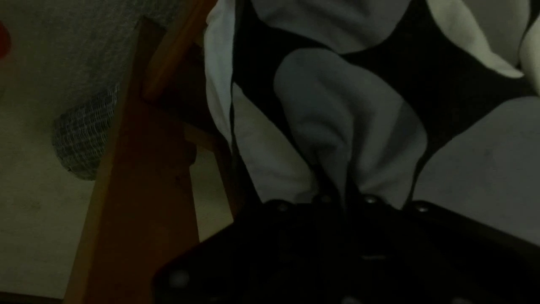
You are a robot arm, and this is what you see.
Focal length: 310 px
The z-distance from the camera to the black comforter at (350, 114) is 0.148 m.
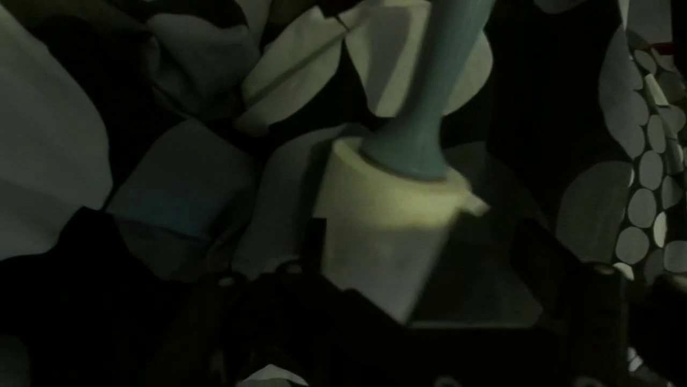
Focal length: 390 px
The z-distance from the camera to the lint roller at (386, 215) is 0.159 m.
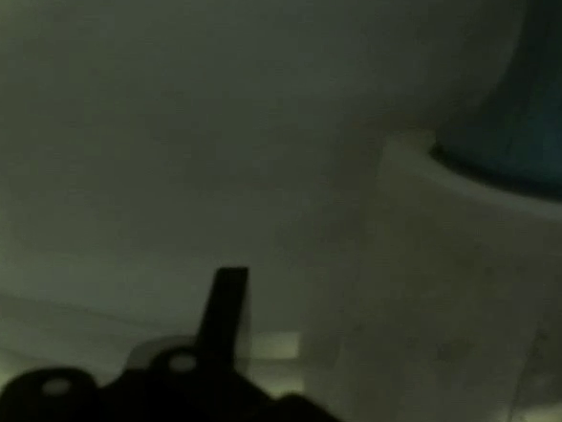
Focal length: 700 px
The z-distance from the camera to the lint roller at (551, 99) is 0.139 m.
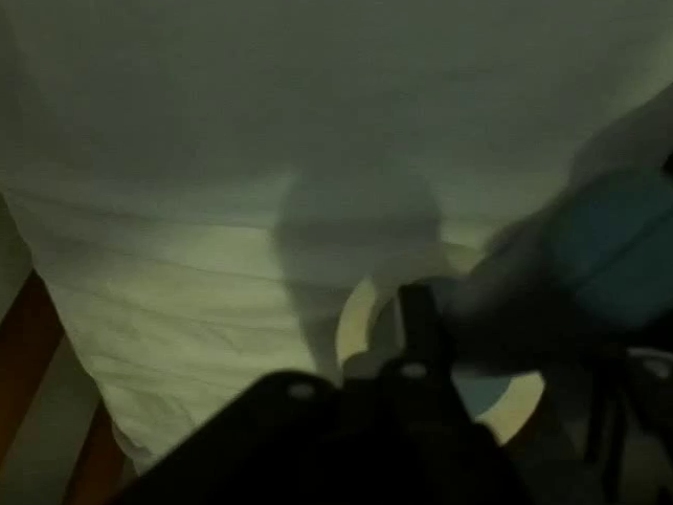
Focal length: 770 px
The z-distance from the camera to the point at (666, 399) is 0.117 m.
